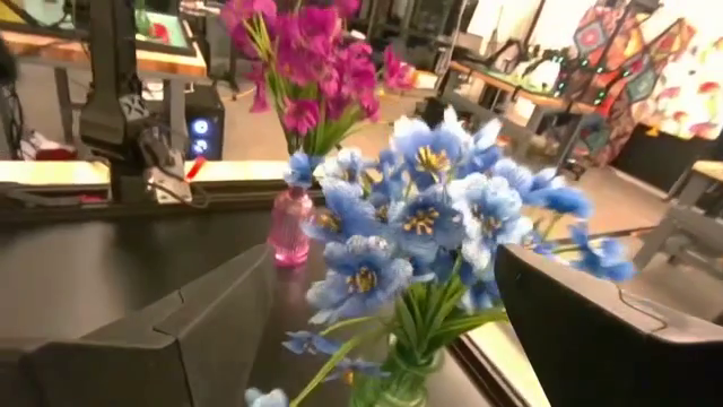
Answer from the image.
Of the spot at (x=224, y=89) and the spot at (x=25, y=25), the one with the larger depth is the spot at (x=224, y=89).
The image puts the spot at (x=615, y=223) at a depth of 3.1 metres.
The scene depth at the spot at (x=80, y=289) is 0.4 metres.
